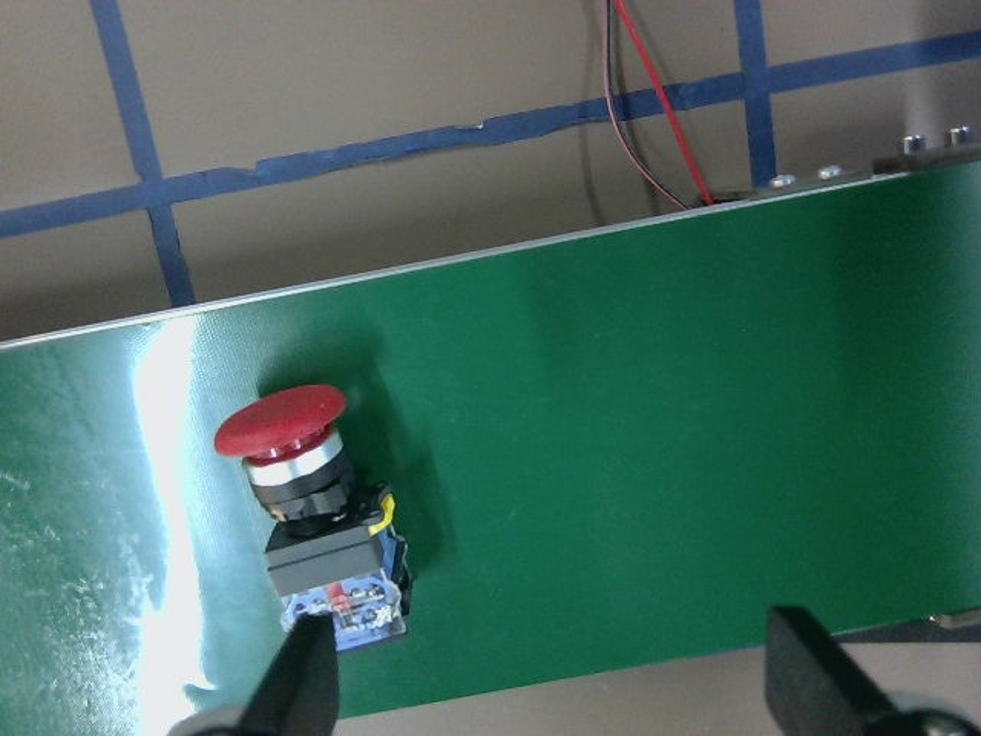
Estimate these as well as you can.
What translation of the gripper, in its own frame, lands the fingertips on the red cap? 70 millimeters to the left, then 38 millimeters up, then 45 millimeters forward
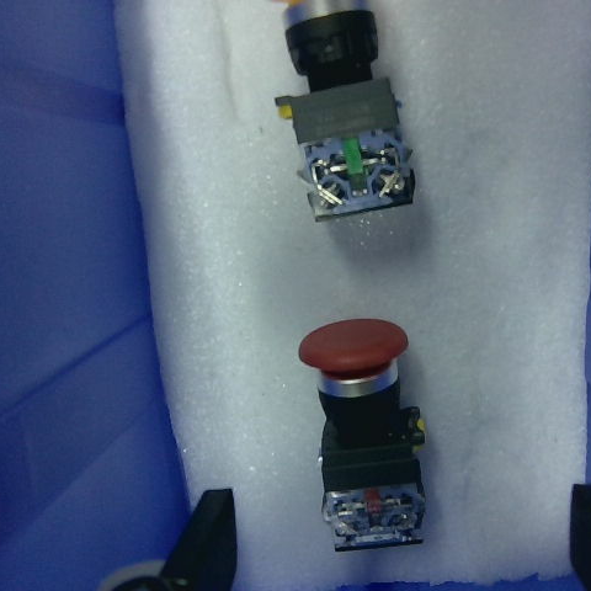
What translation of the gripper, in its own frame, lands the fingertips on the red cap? 14 millimeters to the left, then 36 millimeters up, then 35 millimeters forward
